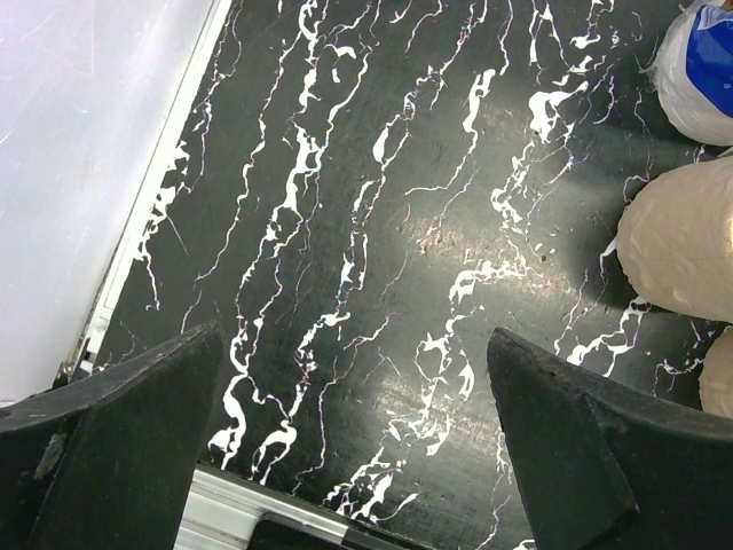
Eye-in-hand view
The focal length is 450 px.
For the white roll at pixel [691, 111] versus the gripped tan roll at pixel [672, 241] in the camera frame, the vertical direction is up.
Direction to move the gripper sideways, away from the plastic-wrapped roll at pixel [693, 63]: left.
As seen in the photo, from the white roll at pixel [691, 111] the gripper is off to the left.
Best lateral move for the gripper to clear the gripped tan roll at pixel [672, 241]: left.
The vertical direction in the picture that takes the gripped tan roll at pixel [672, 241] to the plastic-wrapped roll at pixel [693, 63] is up.
